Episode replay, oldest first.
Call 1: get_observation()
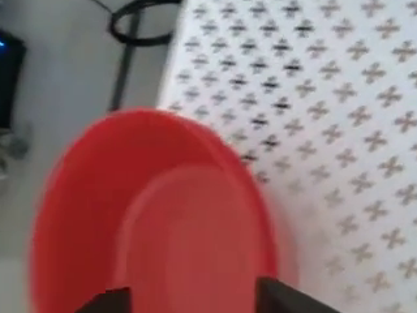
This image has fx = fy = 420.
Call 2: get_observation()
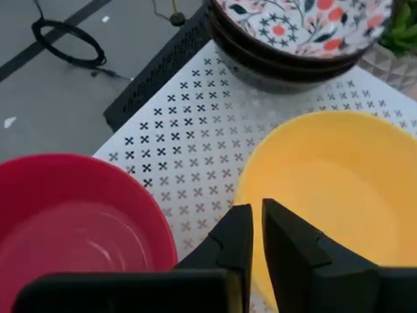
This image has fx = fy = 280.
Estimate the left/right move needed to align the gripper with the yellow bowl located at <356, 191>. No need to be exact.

I need to move sideways to line up with the yellow bowl located at <356, 191>, and the move is 7 centimetres right.

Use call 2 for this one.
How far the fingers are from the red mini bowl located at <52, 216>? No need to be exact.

The distance separating the red mini bowl located at <52, 216> from the fingertips is 13 centimetres.

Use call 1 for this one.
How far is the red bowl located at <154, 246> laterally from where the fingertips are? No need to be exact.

The lateral shift required before the jaws line up with the red bowl located at <154, 246> is 1 centimetre left.

